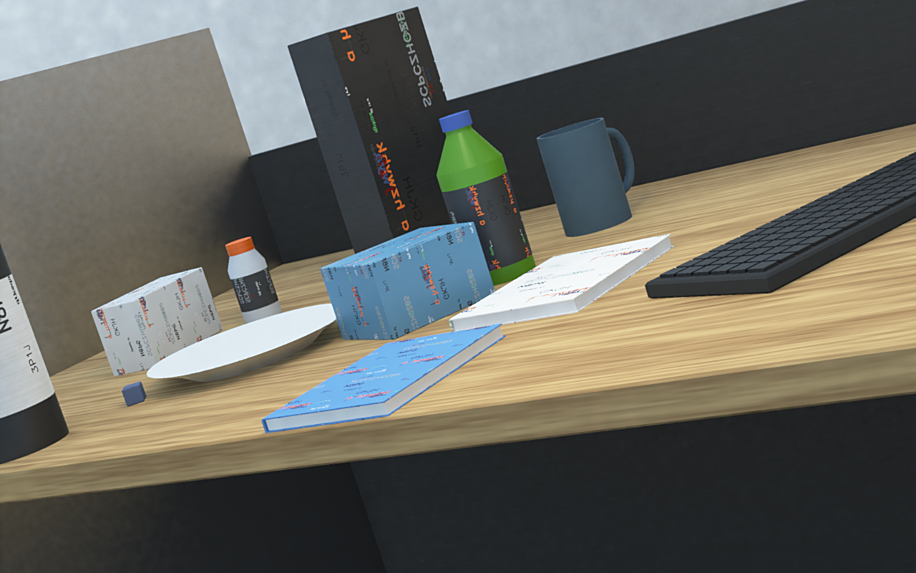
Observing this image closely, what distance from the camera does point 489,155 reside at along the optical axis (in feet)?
4.800

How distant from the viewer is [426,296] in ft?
4.542

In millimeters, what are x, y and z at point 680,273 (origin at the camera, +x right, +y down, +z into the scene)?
(172, -10, 1179)

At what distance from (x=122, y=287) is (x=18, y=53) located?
1934 millimetres

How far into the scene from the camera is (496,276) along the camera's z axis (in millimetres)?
1472

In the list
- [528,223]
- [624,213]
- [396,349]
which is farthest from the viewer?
[528,223]

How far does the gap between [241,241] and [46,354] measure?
291 mm

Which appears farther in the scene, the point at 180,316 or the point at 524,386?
the point at 180,316

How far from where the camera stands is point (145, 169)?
1.972 meters

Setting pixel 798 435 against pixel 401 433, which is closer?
pixel 401 433

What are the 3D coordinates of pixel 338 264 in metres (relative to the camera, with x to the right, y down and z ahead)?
(-0.111, -0.020, 1.414)

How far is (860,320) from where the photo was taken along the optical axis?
95.7 centimetres

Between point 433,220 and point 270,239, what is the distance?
1.650 ft

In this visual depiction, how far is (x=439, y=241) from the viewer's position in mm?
1394

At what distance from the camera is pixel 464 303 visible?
1407 mm

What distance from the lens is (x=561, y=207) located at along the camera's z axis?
1.614 meters

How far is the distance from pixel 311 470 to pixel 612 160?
76.0cm

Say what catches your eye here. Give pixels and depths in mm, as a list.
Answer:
- mug (587, 176): 1588 mm
- book (383, 379): 1161 mm
